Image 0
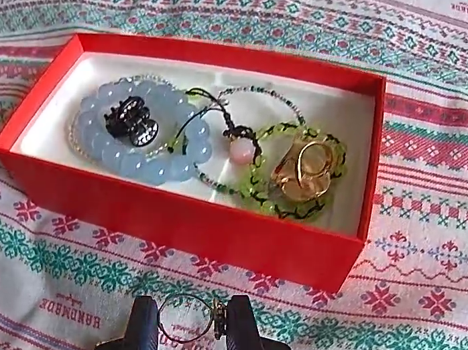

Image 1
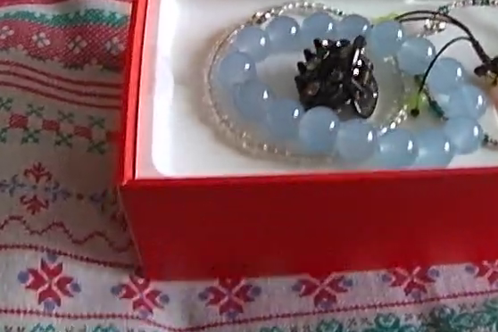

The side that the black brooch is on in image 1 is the right.
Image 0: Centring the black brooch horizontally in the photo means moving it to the right.
